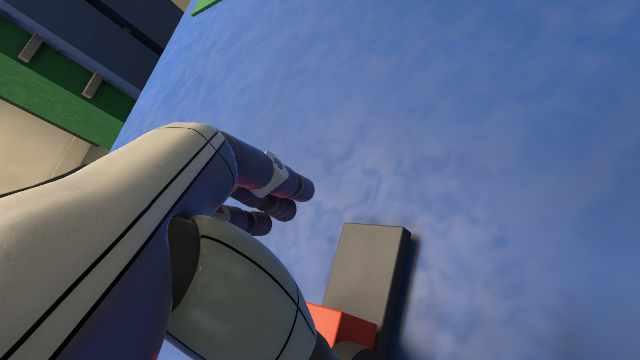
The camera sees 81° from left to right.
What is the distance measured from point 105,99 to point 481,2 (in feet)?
6.619

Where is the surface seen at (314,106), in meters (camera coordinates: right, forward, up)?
(-0.008, 0.542, 0.107)

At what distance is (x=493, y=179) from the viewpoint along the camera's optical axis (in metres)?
0.329

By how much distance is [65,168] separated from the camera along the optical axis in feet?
13.789

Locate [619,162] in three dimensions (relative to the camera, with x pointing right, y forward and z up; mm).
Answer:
(222, 276, 13)

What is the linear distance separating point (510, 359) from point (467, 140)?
19.3cm

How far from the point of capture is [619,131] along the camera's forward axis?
0.937 ft

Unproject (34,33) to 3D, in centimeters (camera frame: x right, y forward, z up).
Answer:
(-130.5, 170.5, 67.0)

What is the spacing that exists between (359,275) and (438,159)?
0.456 feet

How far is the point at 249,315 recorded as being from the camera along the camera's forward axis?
0.266ft

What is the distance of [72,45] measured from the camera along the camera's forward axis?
1713 millimetres

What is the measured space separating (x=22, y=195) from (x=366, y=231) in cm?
31.9

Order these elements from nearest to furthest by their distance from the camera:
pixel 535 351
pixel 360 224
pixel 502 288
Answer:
pixel 535 351
pixel 502 288
pixel 360 224

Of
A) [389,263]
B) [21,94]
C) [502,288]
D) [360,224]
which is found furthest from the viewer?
[21,94]

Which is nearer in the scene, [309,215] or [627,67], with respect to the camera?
[627,67]

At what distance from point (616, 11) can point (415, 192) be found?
0.774 feet

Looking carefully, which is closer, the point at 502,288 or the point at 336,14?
the point at 502,288

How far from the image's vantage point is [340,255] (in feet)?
1.217

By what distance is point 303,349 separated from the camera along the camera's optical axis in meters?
0.092

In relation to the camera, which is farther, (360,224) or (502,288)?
(360,224)

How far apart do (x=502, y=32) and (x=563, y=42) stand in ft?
0.213

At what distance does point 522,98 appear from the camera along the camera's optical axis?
1.139ft

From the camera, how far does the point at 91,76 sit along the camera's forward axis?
1.904 meters
